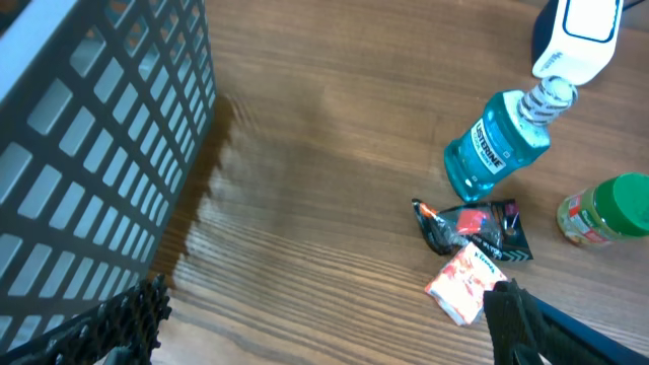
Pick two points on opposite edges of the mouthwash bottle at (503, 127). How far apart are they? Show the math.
Real size ≈ 6.7 cm
Endpoints: (485, 109), (535, 159)
Size in the image = √((535 - 485)² + (159 - 109)²) = 71 px
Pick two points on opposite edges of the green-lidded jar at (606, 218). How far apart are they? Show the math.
Real size ≈ 6.4 cm
Endpoints: (599, 184), (612, 242)
Size in the image = √((612 - 599)² + (242 - 184)²) = 59 px
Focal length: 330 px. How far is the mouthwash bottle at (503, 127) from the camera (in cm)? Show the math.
Distance from the camera = focal length × real size / size in the image = 330 × 6.7 / 71 = 31.1 cm
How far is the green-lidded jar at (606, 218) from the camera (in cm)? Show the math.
Distance from the camera = focal length × real size / size in the image = 330 × 6.4 / 59 = 35.8 cm
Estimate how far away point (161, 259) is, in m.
0.36
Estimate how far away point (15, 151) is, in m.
0.14
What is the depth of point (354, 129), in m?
0.44
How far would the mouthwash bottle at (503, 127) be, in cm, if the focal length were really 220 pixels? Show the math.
Distance from the camera = focal length × real size / size in the image = 220 × 6.7 / 71 = 20.8 cm
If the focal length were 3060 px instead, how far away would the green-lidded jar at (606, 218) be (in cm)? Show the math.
Distance from the camera = focal length × real size / size in the image = 3060 × 6.4 / 59 = 331.9 cm
